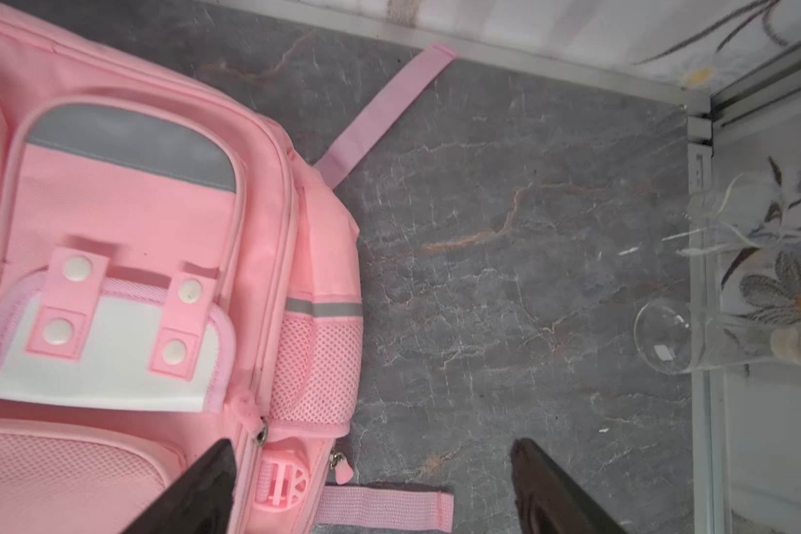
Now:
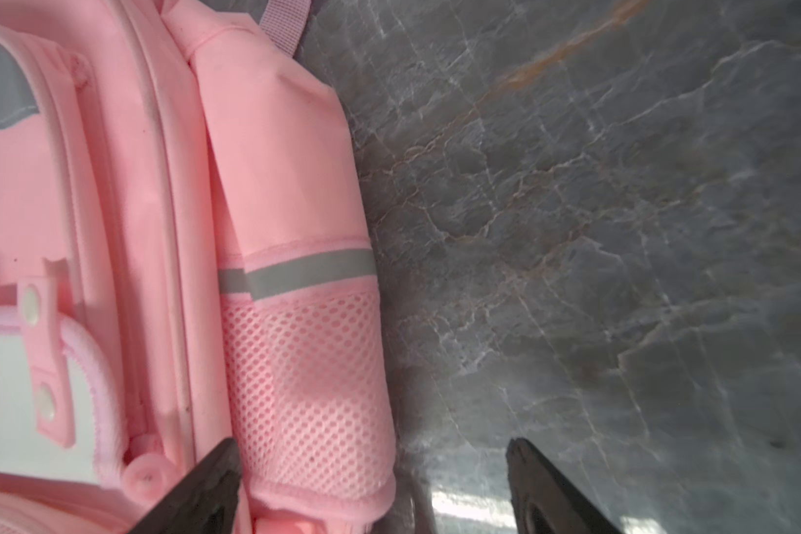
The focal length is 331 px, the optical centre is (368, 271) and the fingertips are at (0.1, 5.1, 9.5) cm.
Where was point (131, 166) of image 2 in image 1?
[262, 232]
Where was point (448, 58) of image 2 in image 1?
[405, 227]
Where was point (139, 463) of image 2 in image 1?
[241, 393]
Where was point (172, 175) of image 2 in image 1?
[287, 245]
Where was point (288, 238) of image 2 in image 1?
[340, 292]
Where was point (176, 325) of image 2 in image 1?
[267, 322]
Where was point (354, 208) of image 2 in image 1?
[358, 281]
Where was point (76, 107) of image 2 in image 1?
[247, 195]
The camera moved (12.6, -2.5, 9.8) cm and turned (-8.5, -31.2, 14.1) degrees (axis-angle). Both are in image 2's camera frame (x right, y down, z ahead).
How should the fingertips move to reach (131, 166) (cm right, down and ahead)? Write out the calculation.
Same point in image 1: (262, 232)
Lens distortion: small
Corrected for the turn = (262, 232) rotated by (8.5, 31.2, -14.1) degrees = (433, 187)
Disparity in x = 433 - 131 = 302 px
Pixels from centre = 433 - 368 = 65 px
Depth = (focal length * move right - pixels from centre * move ahead) / disparity = (331 * 12.6 - 65 * 9.8) / 302 = (4170.6 - 637) / 302 = 3533.6 / 302 = 11.7 cm
Right of the camera ≈ -8.4 cm
Down from the camera ≈ -3.5 cm
From the fingertips = (right, down, depth) - fingertips = (-8.4, -3.5, 11.7) - (0.1, 5.1, 9.5) = (-8.5, -8.6, 2.2) cm
Is that point where the fingertips would close? no
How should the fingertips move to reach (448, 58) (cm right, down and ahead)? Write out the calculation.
Same point in image 1: (405, 227)
Lens distortion: small
Corrected for the turn = (405, 227) rotated by (8.5, 31.2, -14.1) degrees = (602, 121)
Disparity in x = 602 - 448 = 154 px
Pixels from centre = 602 - 368 = 234 px
Depth = (focal length * move right - pixels from centre * move ahead) / disparity = (331 * 12.6 - 234 * 9.8) / 154 = (4170.6 - 2293.2) / 154 = 1877.4 / 154 = 12.2 cm
Right of the camera ≈ 3.0 cm
Down from the camera ≈ -7.3 cm
From the fingertips = (right, down, depth) - fingertips = (3.0, -7.3, 12.2) - (0.1, 5.1, 9.5) = (2.9, -12.4, 2.7) cm
Is that point where the fingertips would close? no
